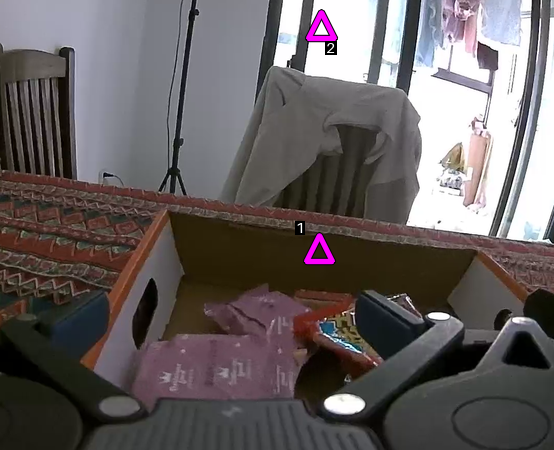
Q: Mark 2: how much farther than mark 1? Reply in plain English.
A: Around 1.44 metres, I think.
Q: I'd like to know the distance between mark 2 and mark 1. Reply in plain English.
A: Close to 1.79 metres.
